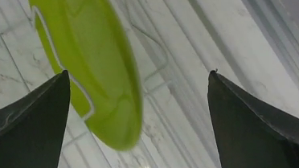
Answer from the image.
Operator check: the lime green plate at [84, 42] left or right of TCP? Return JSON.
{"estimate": "left"}

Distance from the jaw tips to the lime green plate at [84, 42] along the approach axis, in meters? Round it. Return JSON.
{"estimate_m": 0.04}

